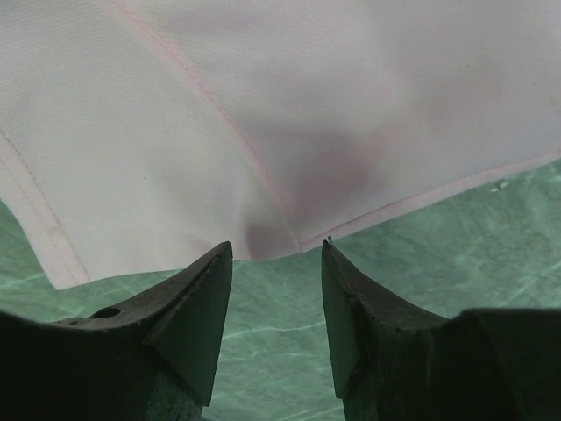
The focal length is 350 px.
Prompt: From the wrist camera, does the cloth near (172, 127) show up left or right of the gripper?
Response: Left.

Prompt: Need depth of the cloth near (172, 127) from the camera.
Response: 14.6 centimetres.

